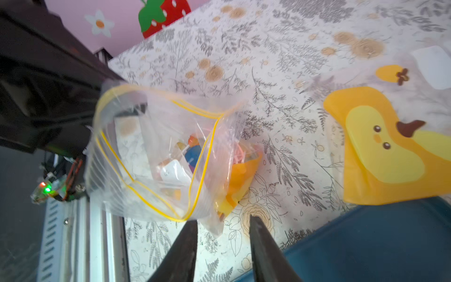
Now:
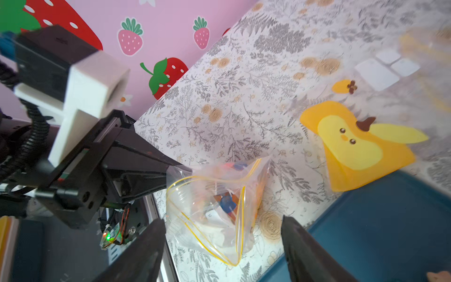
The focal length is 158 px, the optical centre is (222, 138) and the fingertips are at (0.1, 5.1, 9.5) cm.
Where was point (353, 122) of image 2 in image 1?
[394, 121]
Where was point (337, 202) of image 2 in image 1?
[346, 216]
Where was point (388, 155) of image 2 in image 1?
[431, 174]
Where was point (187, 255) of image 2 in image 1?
[143, 233]
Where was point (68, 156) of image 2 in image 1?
out of view
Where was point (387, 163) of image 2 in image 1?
[427, 184]
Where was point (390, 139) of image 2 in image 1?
[439, 154]
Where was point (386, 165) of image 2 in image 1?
[424, 185]
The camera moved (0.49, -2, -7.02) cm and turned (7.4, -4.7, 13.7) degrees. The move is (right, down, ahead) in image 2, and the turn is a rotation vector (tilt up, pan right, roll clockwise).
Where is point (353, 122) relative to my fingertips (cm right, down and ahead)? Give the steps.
Same point in image 1: (394, 121)
Lens distortion: small
Without the rotation = (394, 121) rotated by (-7.4, 4.7, -13.7) degrees = (413, 96)
Disparity in x = 413 - 353 = 60 px
Pixels from centre = 413 - 222 = 191 px
Depth = (focal length * move right - pixels from centre * move ahead) / disparity = (158 * 0.49 - 191 * (-7.02)) / 60 = (77.42 - (-1340.82)) / 60 = 1418.24 / 60 = 23.6 cm
Right of the camera ~ 19.6 cm
Down from the camera ~ -2.2 cm
From the fingertips = (right, down, depth) - fingertips = (19.6, -2.2, 23.6) - (0.1, 5.1, 9.5) = (19.5, -7.3, 14.1) cm
Between the fingers? no
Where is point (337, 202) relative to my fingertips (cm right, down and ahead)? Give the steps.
Same point in image 1: (346, 216)
Lens distortion: small
Without the rotation = (346, 216) rotated by (-7.4, 4.7, -13.7) degrees = (398, 211)
Disparity in x = 398 - 337 = 61 px
Pixels from centre = 398 - 222 = 176 px
Depth = (focal length * move right - pixels from centre * move ahead) / disparity = (158 * 0.49 - 176 * (-7.02)) / 61 = (77.42 - (-1235.52)) / 61 = 1312.94 / 61 = 21.5 cm
Right of the camera ~ 15.6 cm
Down from the camera ~ 8.2 cm
From the fingertips = (right, down, depth) - fingertips = (15.6, 8.2, 21.5) - (0.1, 5.1, 9.5) = (15.5, 3.1, 12.0) cm
Between the fingers? no
